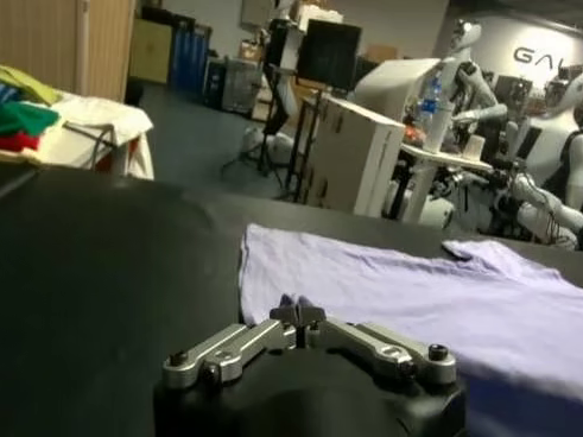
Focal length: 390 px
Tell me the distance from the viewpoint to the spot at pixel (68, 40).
181.8 centimeters.
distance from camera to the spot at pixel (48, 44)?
181.8 centimeters.
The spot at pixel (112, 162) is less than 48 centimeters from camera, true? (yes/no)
No.
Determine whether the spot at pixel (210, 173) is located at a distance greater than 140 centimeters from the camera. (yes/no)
Yes.
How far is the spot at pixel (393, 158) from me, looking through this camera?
141.3 centimeters.
